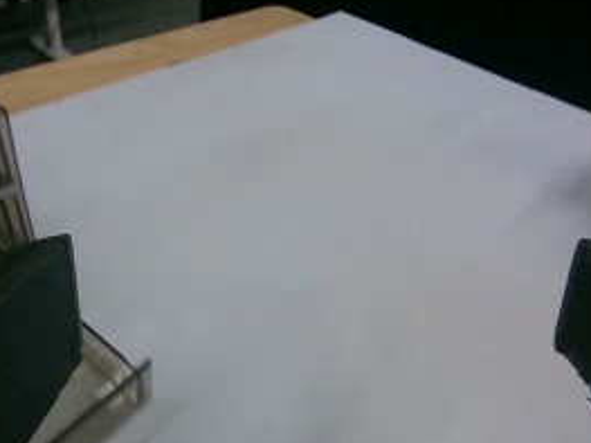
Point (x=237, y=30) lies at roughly 0.579 m from the camera.
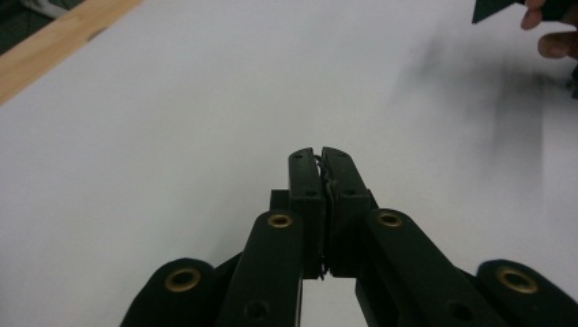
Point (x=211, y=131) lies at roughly 0.255 m from the camera.
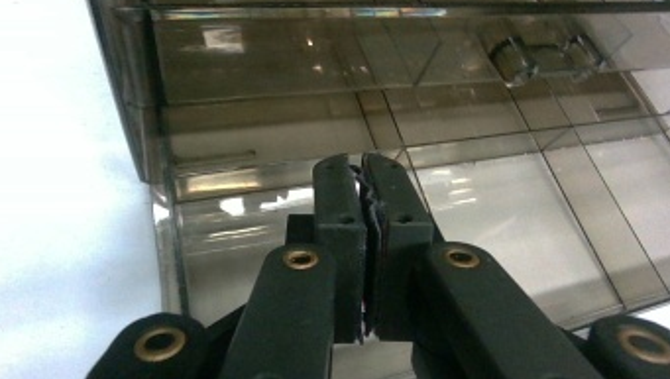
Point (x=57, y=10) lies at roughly 0.161 m from the camera.
